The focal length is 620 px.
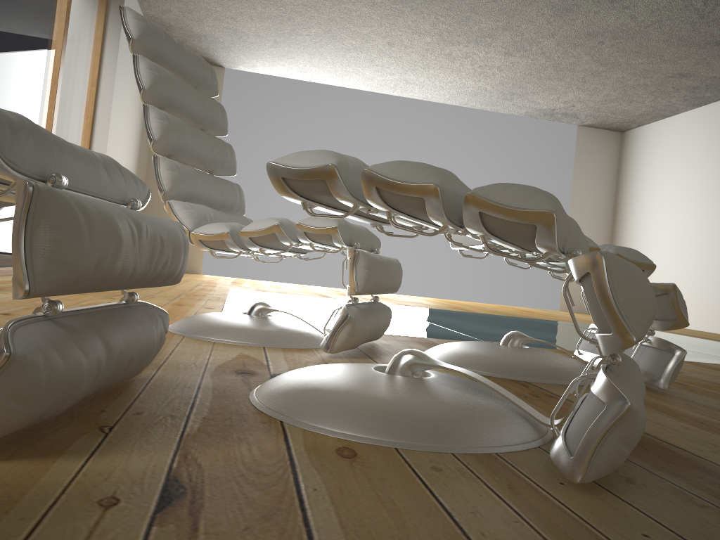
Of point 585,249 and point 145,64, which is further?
point 145,64

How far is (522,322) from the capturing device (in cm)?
446

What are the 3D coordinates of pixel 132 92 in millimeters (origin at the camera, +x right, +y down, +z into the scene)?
(-2141, -1495, 5867)

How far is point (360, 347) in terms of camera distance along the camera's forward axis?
1.98m

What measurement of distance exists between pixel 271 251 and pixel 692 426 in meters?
1.20

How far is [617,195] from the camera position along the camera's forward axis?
27.1ft

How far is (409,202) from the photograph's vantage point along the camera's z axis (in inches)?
35.8

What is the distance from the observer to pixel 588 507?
2.36 feet

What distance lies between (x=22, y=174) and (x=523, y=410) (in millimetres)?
819

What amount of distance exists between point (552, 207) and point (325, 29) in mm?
5435

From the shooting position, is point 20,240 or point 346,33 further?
point 346,33

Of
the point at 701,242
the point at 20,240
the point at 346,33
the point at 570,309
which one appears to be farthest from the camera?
the point at 701,242

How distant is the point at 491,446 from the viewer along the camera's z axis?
3.01 ft

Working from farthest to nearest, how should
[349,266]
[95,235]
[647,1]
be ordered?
[647,1]
[349,266]
[95,235]

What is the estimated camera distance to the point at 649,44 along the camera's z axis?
537cm

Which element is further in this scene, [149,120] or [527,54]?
[527,54]

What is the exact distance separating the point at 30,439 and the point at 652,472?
83cm

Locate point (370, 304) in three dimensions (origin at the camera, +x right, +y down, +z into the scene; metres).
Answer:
(0.04, 0.17, 2.01)

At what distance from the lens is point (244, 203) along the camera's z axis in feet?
7.57

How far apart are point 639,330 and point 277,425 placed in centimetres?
52

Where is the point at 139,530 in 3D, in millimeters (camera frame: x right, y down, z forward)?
(-190, 241, 538)

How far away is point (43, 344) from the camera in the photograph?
28.0 inches

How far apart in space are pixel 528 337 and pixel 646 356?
0.33 meters
